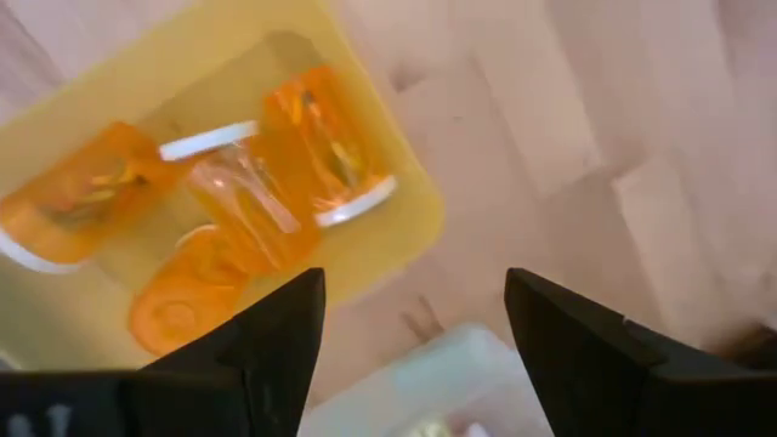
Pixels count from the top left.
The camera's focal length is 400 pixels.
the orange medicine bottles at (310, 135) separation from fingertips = 9 cm
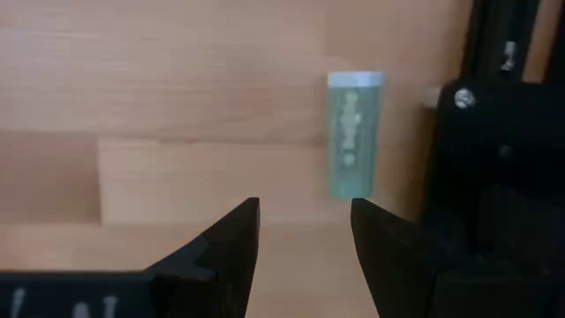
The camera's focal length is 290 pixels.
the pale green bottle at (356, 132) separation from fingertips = 5 cm
